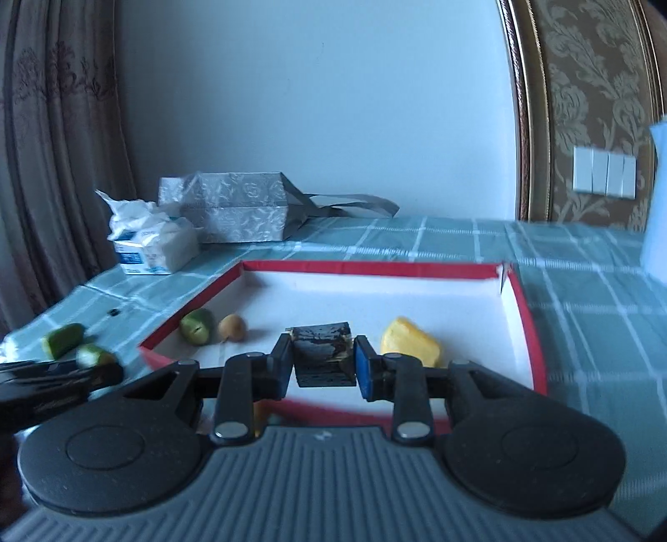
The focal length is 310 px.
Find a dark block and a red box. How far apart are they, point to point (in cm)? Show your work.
Dark block: at (321, 355), depth ≈ 12.4 cm
Red box: at (530, 325), depth ≈ 19.5 cm
Difference across the image ≈ 15.9 cm
Depth difference = 19.5 - 12.4 = 7.1 cm
Straight-line distance = √(difference across the image² + depth difference²) = √(15.9² + 7.1²) = 17.4 cm
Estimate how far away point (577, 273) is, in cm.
30.0
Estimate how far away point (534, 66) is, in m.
0.395
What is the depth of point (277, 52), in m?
0.666
